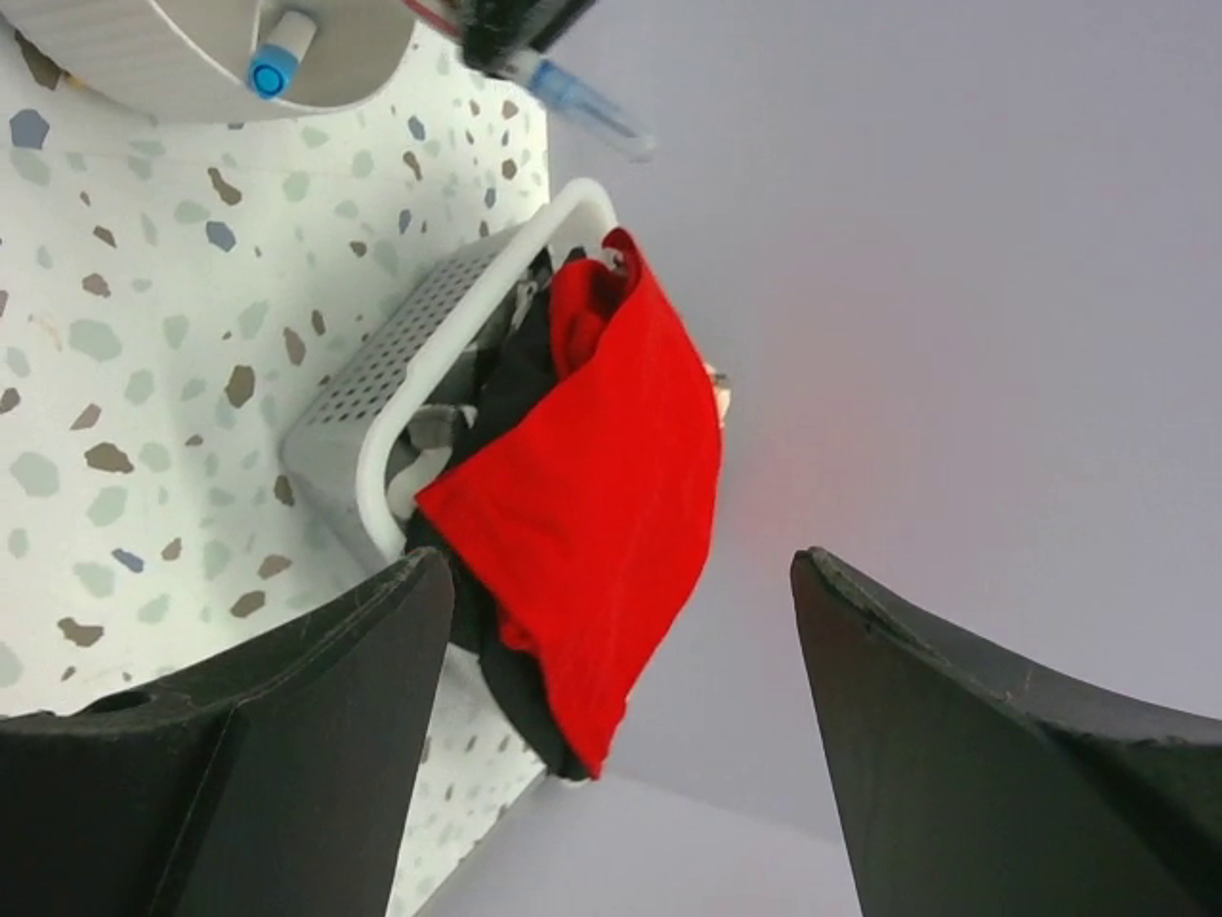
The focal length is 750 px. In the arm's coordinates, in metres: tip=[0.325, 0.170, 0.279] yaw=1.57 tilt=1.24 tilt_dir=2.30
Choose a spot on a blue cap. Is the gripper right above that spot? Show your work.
Blue cap: at (273, 67)
Spot straight below the gripper: left of the picture
Offset right in the picture ~ 0.064 m
Offset up in the picture ~ 0.129 m
Picture right, in the arm's axes = (cos(yaw), sin(yaw)) = (cos(1.57), sin(1.57)) = (0.001, 1.000)
Picture up, in the arm's axes = (-sin(yaw), cos(yaw)) = (-1.000, 0.001)
Move = offset right * picture right + offset up * picture up = 0.064 * (0.001, 1.000) + 0.129 * (-1.000, 0.001) = (-0.129, 0.064) m
Target = tip + move = (0.325, 0.170) + (-0.129, 0.064) = (0.196, 0.234) m
Length of the move = sqrt((-0.129)**2 + 0.064**2) = 0.144 m
Lined up (within 0.02 m)? 0.144 >= 0.02, so no
